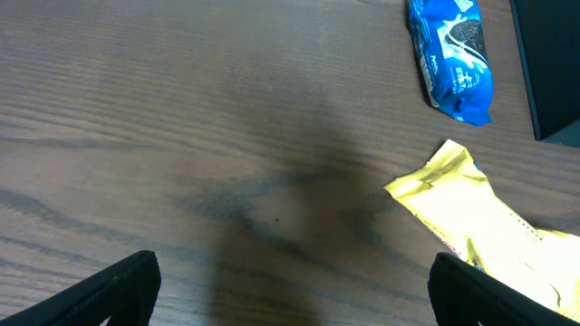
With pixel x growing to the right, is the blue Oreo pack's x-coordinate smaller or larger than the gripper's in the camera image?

larger

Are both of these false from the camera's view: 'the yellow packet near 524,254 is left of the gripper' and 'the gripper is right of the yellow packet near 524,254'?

yes

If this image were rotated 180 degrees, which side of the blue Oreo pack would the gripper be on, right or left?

right

